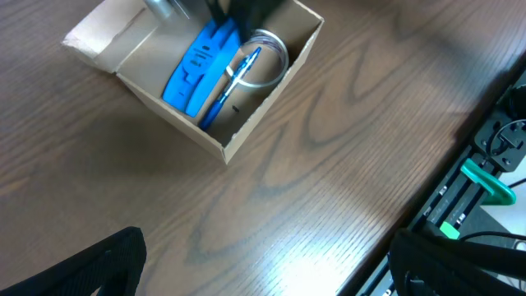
find the forward offset of the box at (130, 44) from the fingertips along the gripper's pointing direction
A rough figure will do. 340 mm
Left/right offset of the box at (130, 44) with respect to the end effector? A rough figure will do. left 195 mm
Teleop check — nudging the hand 130 mm forward, would it still be short of the blue pen at (245, 65)? Yes or no? yes
From the wrist cam's point of view, where is the blue pen at (245, 65) relative to the gripper's aim, horizontally and vertically? A rough figure will do. left 27 mm / up 14 mm
